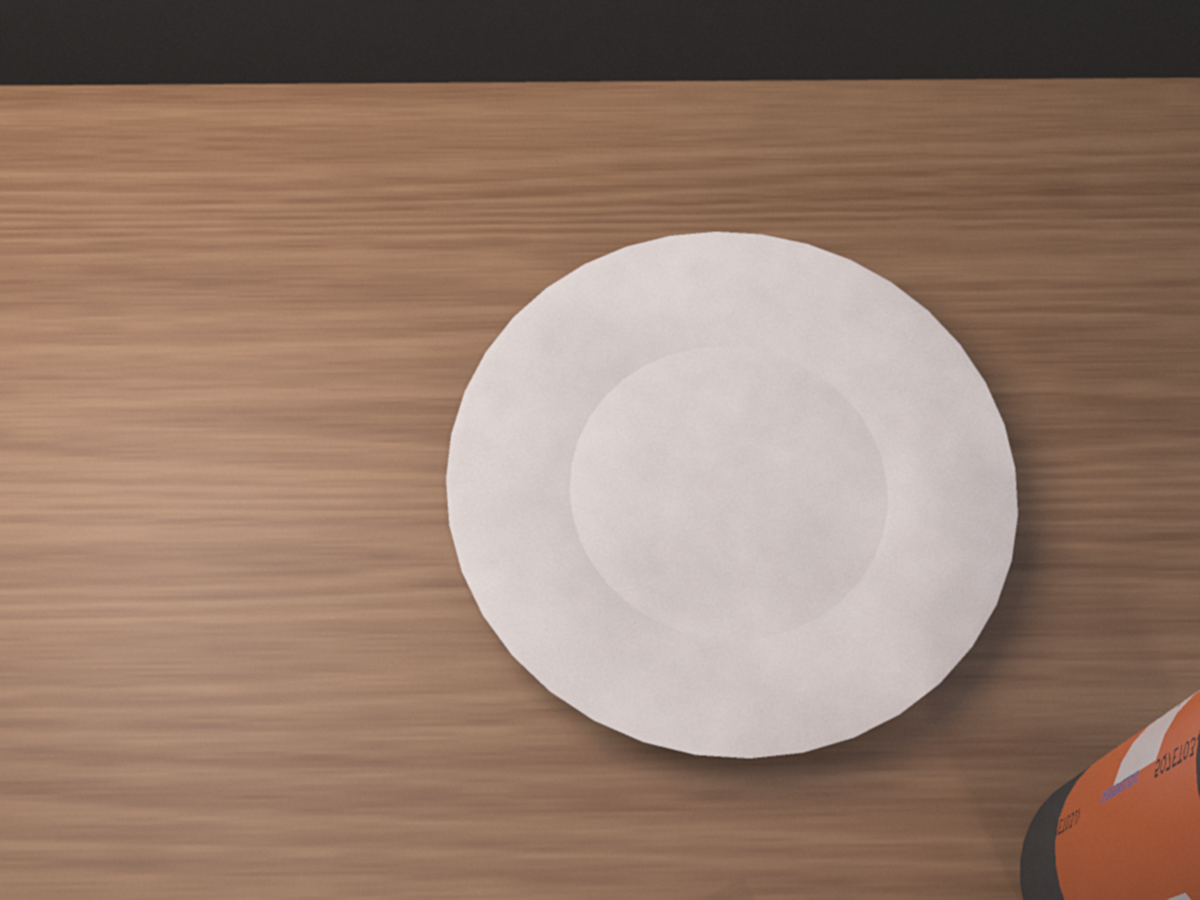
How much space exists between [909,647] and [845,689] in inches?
1.04

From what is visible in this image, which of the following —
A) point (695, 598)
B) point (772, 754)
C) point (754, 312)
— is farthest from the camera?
point (754, 312)

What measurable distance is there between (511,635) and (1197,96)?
1.177 ft

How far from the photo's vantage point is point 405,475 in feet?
1.72

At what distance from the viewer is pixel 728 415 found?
1.739 feet

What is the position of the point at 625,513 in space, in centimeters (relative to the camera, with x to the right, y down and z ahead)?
(0.9, 2.2, 51.4)

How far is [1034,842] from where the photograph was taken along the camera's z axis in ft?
1.50

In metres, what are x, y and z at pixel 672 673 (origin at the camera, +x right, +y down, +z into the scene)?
(0.024, 0.074, 0.484)

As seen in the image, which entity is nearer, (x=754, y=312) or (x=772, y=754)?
(x=772, y=754)

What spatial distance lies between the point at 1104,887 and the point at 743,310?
0.787 ft

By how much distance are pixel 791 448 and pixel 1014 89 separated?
0.19 metres

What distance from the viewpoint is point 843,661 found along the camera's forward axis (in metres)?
0.48

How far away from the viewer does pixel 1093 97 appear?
1.951ft

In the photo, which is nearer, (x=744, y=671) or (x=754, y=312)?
(x=744, y=671)

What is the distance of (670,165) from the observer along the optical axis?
1.902 ft

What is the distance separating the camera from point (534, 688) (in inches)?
19.37

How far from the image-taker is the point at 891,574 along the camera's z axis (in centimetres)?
50.2

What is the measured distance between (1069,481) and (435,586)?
22.9 cm

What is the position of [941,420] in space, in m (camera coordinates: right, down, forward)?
(0.122, -0.011, 0.521)

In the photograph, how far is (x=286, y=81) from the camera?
720 mm

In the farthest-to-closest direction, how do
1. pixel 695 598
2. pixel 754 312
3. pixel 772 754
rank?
1. pixel 754 312
2. pixel 695 598
3. pixel 772 754

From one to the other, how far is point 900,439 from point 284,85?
286 mm
